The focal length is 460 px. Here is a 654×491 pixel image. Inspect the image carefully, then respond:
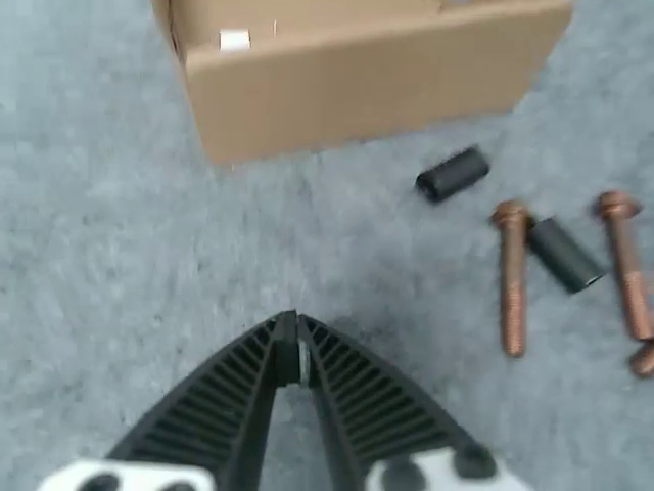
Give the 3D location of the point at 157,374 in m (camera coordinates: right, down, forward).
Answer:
(-0.060, 0.049, 0.173)

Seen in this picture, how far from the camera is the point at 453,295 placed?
188mm

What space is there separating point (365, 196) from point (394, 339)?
6.4cm

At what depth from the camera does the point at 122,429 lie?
0.165m

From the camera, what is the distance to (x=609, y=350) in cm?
18.3

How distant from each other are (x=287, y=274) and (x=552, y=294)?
0.108 metres

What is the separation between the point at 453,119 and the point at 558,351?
114mm

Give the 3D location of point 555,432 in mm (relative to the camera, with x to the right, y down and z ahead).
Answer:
(87, 69, 171)

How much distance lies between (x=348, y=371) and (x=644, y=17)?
273 mm

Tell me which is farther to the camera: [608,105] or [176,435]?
[608,105]

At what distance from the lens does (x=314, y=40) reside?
16.7 cm

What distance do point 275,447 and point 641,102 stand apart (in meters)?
0.235

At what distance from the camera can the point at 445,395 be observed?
173 mm

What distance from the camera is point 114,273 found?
189 mm

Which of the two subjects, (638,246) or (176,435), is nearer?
(176,435)

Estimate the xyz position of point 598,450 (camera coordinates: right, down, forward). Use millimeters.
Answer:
(103, 76, 170)

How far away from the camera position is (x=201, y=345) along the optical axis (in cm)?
17.8

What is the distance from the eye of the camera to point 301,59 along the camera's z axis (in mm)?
175

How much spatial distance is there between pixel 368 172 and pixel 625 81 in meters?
0.144

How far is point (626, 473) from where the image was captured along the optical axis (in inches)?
6.58

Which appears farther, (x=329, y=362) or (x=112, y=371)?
(x=112, y=371)
